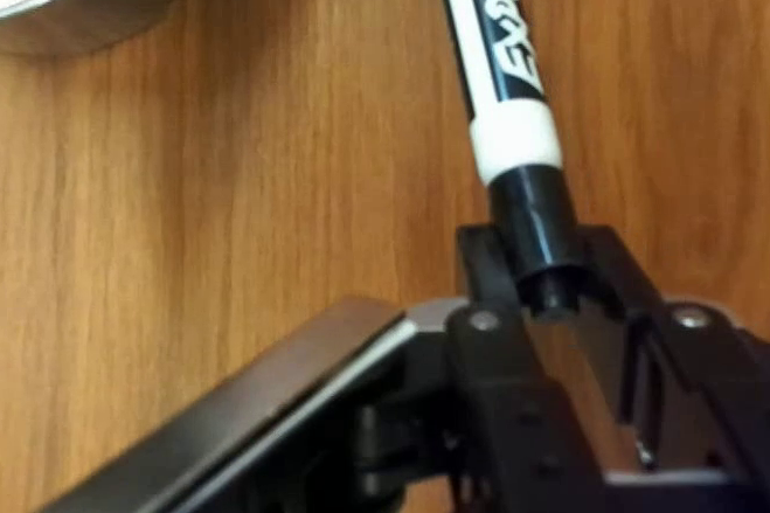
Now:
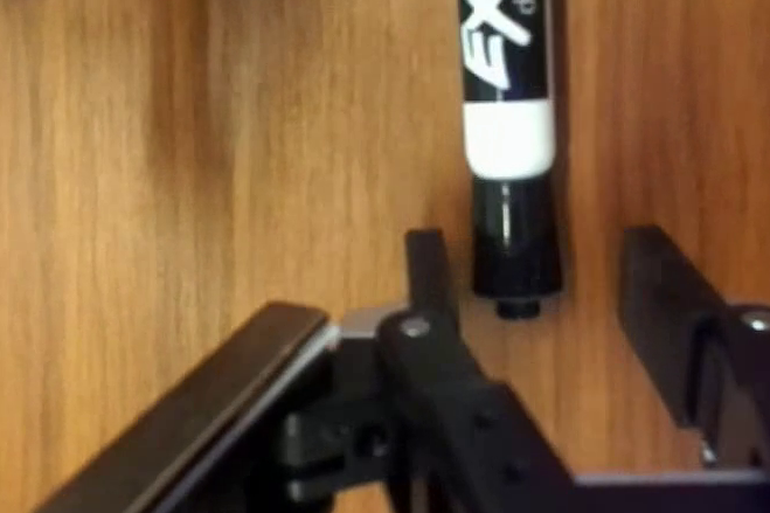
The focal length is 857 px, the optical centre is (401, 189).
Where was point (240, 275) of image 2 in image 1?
[235, 296]
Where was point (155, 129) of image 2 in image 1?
[166, 175]
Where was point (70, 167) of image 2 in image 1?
[88, 209]
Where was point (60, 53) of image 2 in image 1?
[85, 114]
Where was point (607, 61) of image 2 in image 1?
hidden
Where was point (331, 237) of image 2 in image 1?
[313, 260]
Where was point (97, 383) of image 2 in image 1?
[103, 400]
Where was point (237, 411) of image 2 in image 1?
on the gripper
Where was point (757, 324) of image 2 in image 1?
on the gripper
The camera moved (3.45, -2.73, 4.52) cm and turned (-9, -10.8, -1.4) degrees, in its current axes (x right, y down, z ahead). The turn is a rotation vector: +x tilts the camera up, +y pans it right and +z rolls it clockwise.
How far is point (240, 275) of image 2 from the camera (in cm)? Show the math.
Same point in image 1: (235, 296)
Lens distortion: small
With the camera's turn undone = (235, 296) rotated by (9, 10.8, 1.4) degrees = (399, 158)
Parallax in x = 399 - 240 = 159 px
Pixels from centre = 399 - 401 = -2 px
Depth = (focal length * move right - pixels from centre * move ahead) / parallax = (857 * 3.45 - (-2) * 4.52) / 159 = (2956.65 - (-9.04)) / 159 = 2965.69 / 159 = 18.7 cm
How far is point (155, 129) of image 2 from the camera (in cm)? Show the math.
Same point in image 1: (166, 175)
Lens distortion: small
With the camera's turn undone = (166, 175) rotated by (9, 10.8, 1.4) degrees = (333, 37)
Parallax in x = 333 - 155 = 178 px
Pixels from centre = 333 - 401 = -68 px
Depth = (focal length * move right - pixels from centre * move ahead) / parallax = (857 * 3.45 - (-68) * 4.52) / 178 = (2956.65 - (-307.36)) / 178 = 3264.01 / 178 = 18.3 cm
